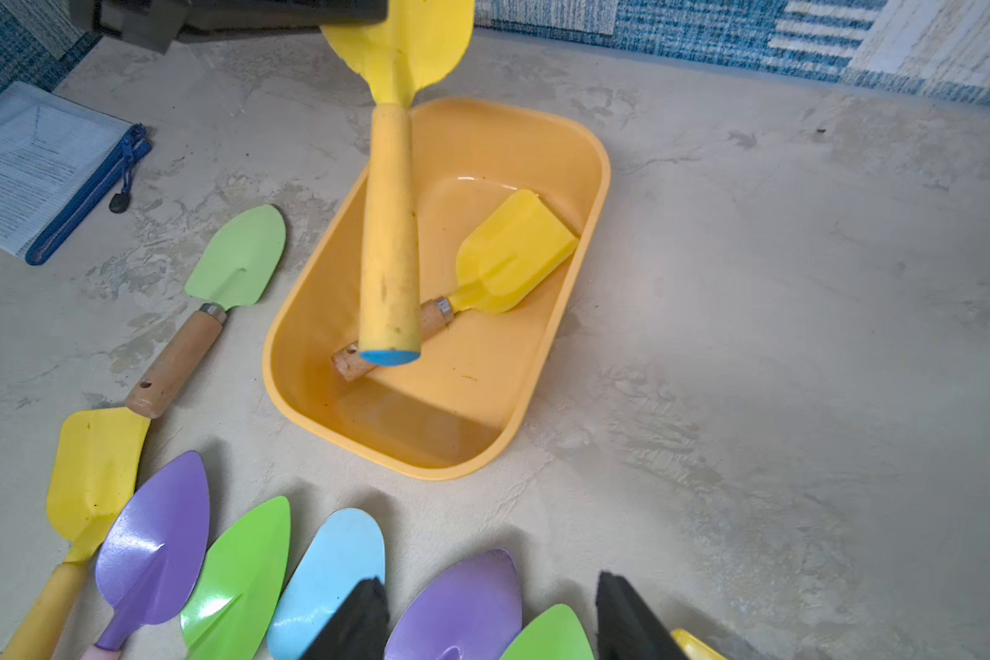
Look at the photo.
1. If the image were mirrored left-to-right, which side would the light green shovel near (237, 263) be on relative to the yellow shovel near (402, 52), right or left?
right
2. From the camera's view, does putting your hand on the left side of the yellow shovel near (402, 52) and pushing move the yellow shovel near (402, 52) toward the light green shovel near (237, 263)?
no
